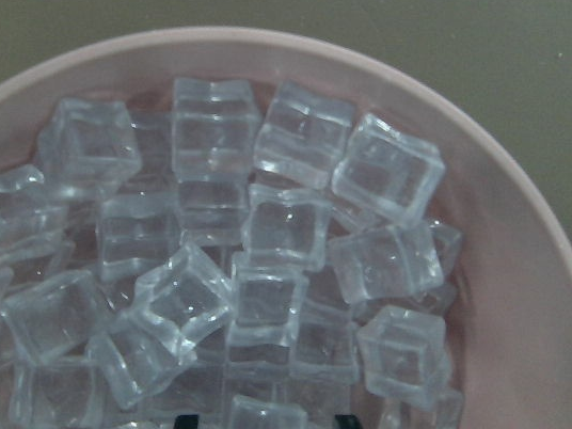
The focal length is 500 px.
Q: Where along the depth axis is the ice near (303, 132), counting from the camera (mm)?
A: 142mm
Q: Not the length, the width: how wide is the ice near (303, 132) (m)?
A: 0.024m
